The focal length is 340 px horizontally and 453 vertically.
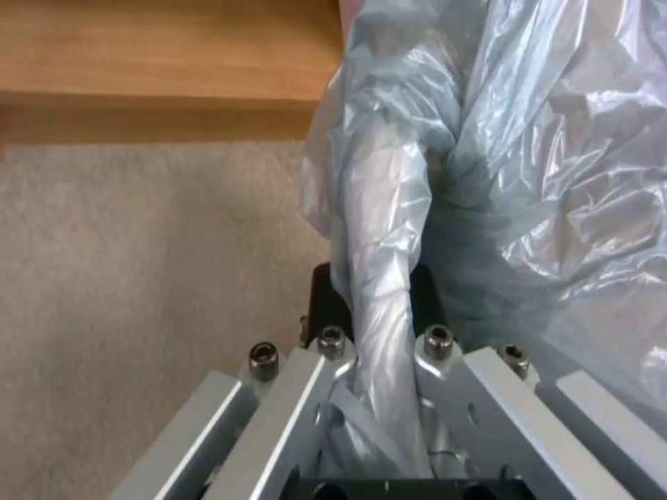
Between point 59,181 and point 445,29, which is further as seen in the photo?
point 59,181

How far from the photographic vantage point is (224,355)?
0.306 metres

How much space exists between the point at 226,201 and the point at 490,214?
0.270 meters

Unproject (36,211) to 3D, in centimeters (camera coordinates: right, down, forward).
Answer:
(-26.4, -2.6, 29.8)

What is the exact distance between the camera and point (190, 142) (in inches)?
13.87

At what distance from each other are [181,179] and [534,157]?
311 mm

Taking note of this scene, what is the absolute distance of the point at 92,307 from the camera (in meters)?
0.288

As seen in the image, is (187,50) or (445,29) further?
(187,50)

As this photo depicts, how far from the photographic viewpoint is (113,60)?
285mm

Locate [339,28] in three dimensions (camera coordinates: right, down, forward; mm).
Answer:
(6, -184, 374)

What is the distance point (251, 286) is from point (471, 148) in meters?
0.247

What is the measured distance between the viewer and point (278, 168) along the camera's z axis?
372 mm

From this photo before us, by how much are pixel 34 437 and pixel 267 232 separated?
0.220 meters

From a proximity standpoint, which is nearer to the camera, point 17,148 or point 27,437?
point 27,437

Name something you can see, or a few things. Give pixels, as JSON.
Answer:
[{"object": "garbage bag", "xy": [389, 292]}]

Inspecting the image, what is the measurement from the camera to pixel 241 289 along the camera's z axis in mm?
328

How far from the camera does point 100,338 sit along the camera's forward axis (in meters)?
0.283

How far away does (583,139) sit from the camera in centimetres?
13.3
